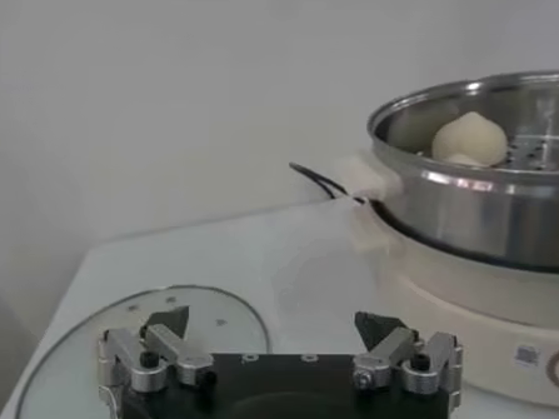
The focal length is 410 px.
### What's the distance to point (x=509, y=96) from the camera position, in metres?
0.492 m.

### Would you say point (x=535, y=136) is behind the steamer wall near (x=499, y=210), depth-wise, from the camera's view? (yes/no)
Yes.

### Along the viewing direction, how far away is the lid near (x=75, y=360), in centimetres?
46.6 cm.

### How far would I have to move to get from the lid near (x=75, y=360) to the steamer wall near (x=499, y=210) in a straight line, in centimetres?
46.4 cm.

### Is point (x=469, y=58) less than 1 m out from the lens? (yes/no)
Yes.

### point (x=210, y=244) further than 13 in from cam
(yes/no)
Yes.

